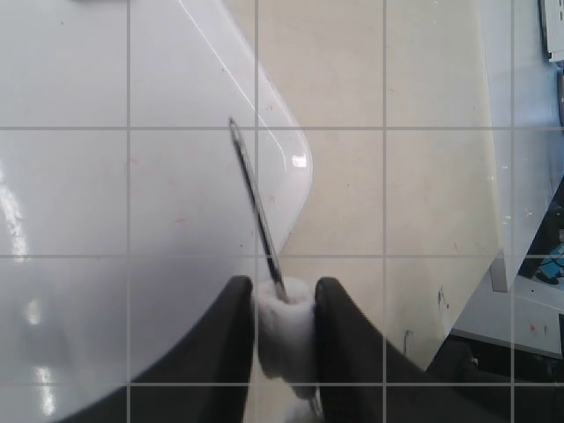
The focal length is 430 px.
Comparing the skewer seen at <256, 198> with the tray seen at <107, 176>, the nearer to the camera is the tray.
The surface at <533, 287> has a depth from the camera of one hundred forty-four centimetres.
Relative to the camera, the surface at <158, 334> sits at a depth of nineteen centimetres.
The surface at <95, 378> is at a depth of seventeen centimetres.
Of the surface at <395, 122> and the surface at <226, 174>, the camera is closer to the surface at <226, 174>.
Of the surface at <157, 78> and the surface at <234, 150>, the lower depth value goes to the surface at <157, 78>.
